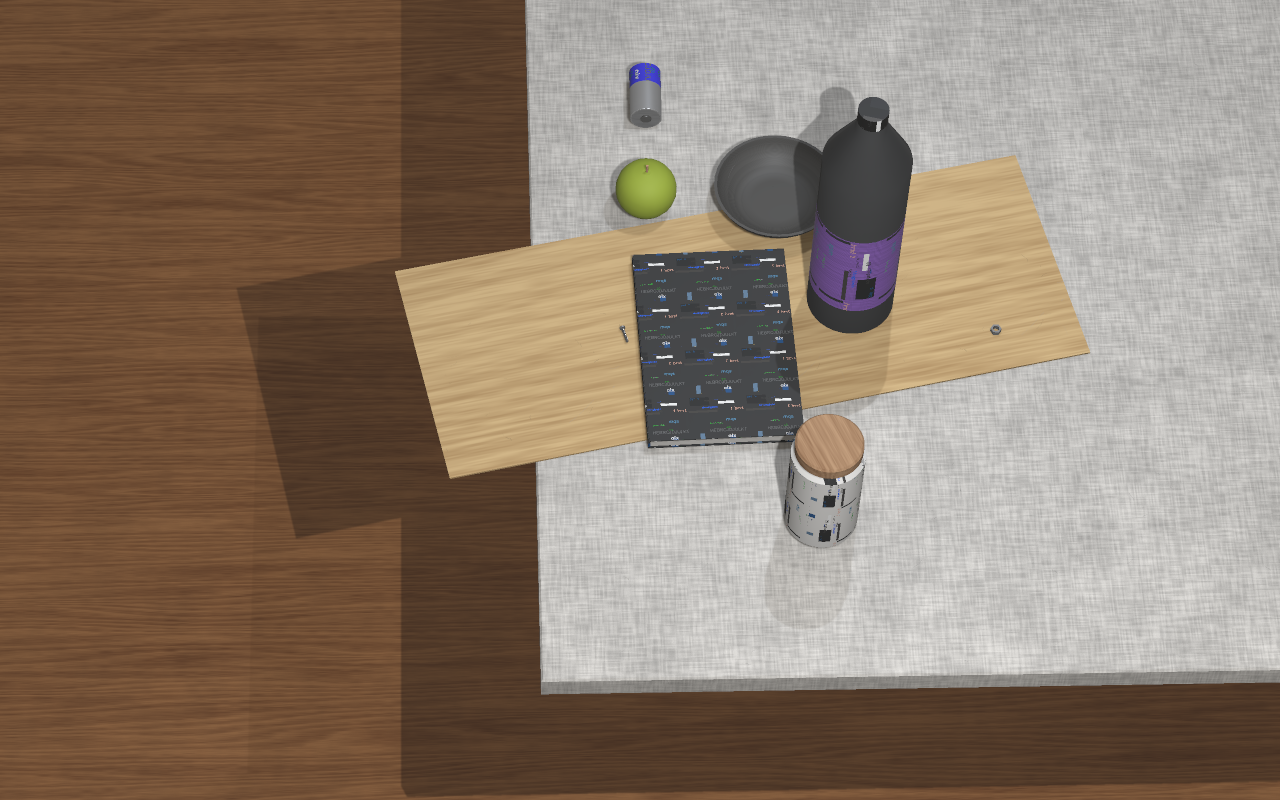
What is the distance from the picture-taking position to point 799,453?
366.7 centimetres

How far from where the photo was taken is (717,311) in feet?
12.812

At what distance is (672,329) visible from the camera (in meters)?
3.891

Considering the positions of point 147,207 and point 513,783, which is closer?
point 513,783

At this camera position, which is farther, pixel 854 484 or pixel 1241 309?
pixel 1241 309

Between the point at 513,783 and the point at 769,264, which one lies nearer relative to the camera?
the point at 769,264

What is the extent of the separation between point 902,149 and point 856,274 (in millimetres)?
161

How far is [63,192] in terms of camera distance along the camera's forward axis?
4.987 m

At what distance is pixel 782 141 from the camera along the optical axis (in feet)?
13.155

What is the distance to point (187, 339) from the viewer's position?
4866 millimetres

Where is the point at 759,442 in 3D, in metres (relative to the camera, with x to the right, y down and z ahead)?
(0.118, 0.042, 3.834)

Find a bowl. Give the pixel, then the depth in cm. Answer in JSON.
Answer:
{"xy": [770, 185], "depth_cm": 400.6}

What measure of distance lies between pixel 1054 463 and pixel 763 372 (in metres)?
0.302

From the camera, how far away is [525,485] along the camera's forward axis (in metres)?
4.760

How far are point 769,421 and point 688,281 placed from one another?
0.609 feet

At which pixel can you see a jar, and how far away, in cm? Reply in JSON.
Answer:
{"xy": [825, 480], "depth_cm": 367.0}

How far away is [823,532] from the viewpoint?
3742 millimetres

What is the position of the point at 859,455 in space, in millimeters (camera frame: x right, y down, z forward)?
(207, 52, 3667)

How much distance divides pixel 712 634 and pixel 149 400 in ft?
4.300
